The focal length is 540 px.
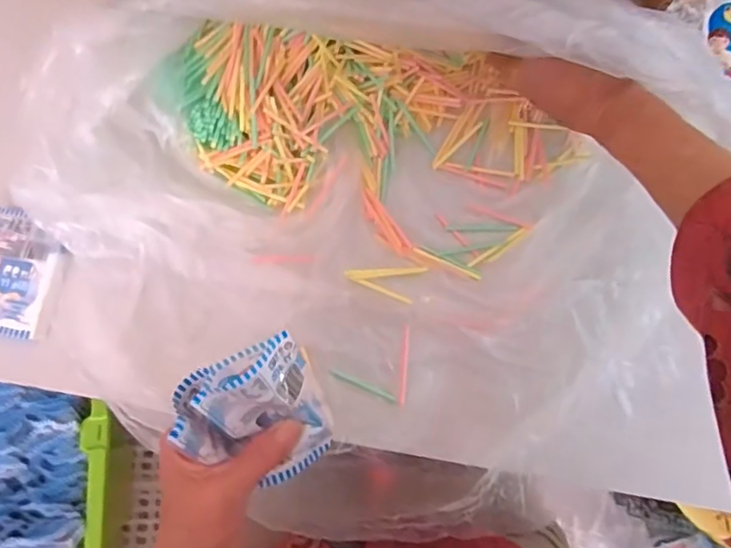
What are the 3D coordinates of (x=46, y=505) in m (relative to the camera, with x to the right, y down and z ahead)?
(-0.352, 0.252, 0.634)

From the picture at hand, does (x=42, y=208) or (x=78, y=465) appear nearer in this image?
(x=42, y=208)

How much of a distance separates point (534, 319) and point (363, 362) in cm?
14.6

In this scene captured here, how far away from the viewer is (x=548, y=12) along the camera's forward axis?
0.327m

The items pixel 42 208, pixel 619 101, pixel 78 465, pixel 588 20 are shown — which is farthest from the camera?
pixel 78 465

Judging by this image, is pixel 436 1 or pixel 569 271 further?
pixel 569 271

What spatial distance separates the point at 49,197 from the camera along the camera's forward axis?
44.3cm

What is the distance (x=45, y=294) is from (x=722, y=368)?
491mm

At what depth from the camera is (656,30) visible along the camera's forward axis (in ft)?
1.052

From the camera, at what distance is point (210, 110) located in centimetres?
45.5

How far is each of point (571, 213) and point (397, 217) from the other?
14.9 centimetres

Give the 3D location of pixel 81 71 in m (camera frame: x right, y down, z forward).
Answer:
(-0.217, -0.156, 0.409)

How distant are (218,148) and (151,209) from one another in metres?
0.077

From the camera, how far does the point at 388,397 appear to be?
455mm

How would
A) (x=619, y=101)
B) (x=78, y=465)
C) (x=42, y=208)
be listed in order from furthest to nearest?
(x=78, y=465) > (x=42, y=208) > (x=619, y=101)

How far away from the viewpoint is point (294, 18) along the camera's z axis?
350 mm

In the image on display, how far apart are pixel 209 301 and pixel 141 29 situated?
21.9 cm

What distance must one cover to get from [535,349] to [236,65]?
1.147ft

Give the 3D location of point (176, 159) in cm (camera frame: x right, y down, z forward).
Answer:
(-16.3, -10.1, 46.9)

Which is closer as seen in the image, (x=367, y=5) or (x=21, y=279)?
(x=367, y=5)

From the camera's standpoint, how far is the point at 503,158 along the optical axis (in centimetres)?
48.0

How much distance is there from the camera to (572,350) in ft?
1.451

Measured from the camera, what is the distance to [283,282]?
0.466 metres
